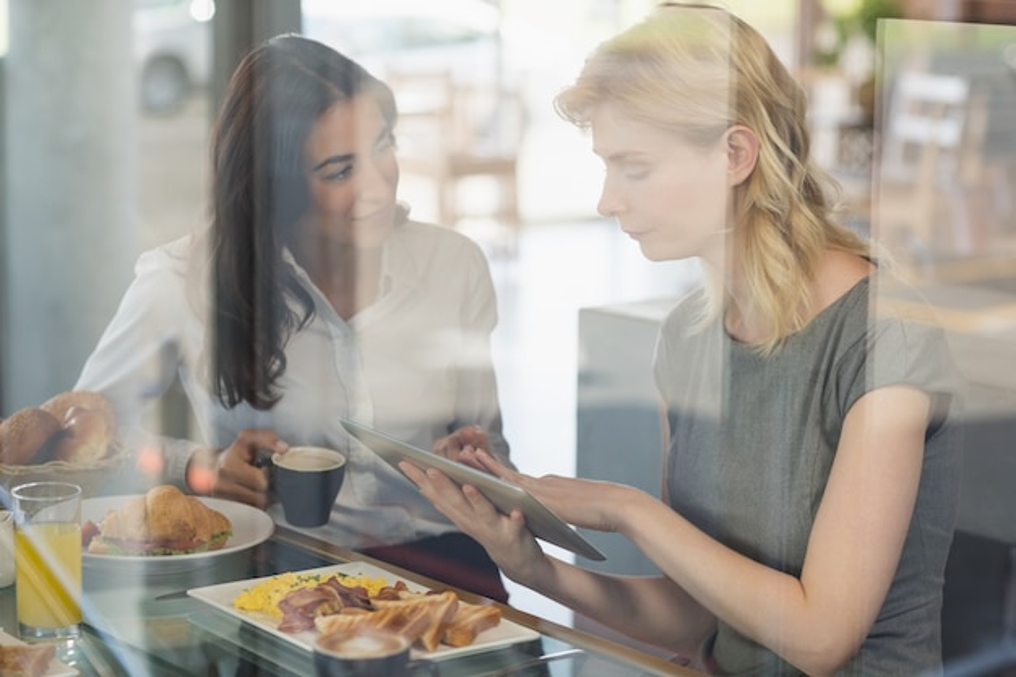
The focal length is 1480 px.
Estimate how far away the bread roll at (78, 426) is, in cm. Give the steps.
Endpoints: (41, 408), (112, 408)
Real size ≈ 8.3 cm
Apparent size = 112 - 41 = 71 px
Distance = focal length · real size / apparent size = 1480 · 8.3 / 71 = 173.0 cm
